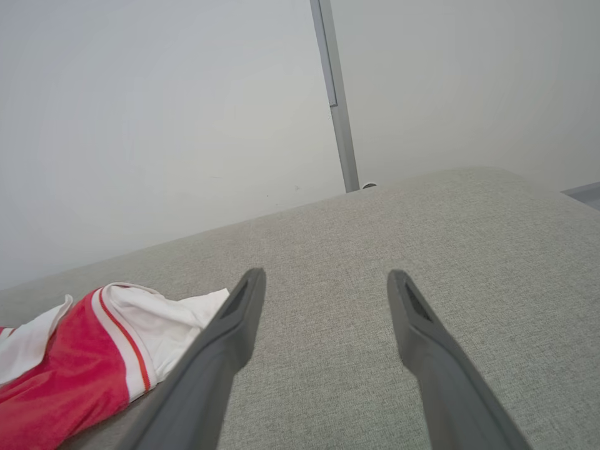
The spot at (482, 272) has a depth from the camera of 9.3 inches.
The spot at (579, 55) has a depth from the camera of 24.4 inches.
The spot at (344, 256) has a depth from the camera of 11.6 inches.
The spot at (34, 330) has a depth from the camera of 9.8 inches.
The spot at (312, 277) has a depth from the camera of 11.0 inches.
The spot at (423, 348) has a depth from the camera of 2.9 inches.
